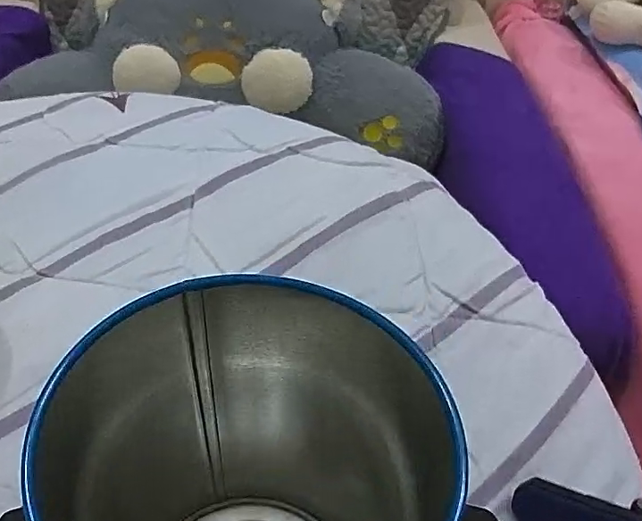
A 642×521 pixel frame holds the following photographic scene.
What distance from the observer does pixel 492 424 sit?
20.2 centimetres

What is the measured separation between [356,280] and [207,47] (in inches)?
22.69

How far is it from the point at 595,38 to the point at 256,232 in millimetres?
865

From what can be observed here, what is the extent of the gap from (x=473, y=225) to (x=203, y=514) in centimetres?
21.5

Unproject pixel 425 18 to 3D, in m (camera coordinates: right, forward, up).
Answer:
(0.176, 0.814, 0.388)

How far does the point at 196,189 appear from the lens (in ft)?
0.88

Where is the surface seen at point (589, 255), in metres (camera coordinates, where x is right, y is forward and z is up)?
(0.266, 0.496, 0.010)

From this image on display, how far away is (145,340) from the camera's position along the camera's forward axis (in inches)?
3.70

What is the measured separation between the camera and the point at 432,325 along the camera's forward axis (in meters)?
0.23

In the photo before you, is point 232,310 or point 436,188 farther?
point 436,188

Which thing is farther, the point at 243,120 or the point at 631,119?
the point at 631,119

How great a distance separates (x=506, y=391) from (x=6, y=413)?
0.20 meters

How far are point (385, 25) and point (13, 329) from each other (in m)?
0.77

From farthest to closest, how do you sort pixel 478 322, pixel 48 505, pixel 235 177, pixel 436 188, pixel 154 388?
pixel 436 188 → pixel 235 177 → pixel 478 322 → pixel 154 388 → pixel 48 505

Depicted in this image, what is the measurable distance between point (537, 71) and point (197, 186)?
0.71 meters

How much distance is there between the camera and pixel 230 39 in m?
0.70

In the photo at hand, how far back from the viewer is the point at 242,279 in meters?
0.10

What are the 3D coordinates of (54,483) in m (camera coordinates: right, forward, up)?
(-0.042, 0.075, -0.035)

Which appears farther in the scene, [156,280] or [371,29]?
[371,29]

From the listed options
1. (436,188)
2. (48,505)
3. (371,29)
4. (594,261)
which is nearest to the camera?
(48,505)

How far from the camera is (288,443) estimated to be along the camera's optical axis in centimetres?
11.5

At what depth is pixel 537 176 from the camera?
0.57 meters

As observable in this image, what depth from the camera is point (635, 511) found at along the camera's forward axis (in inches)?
6.00
